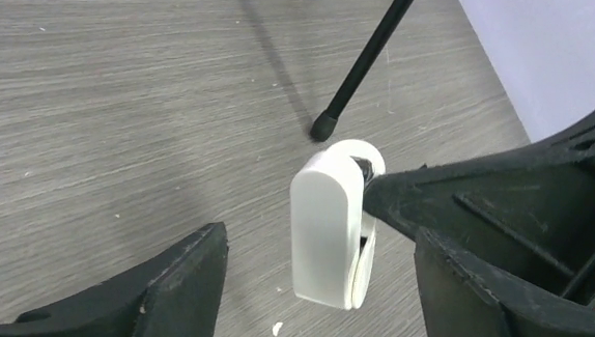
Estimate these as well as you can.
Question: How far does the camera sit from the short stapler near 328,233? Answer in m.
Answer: roughly 0.153 meters

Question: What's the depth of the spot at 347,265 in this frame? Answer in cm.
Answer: roughly 15.6 centimeters

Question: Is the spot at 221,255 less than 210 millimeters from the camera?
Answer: yes

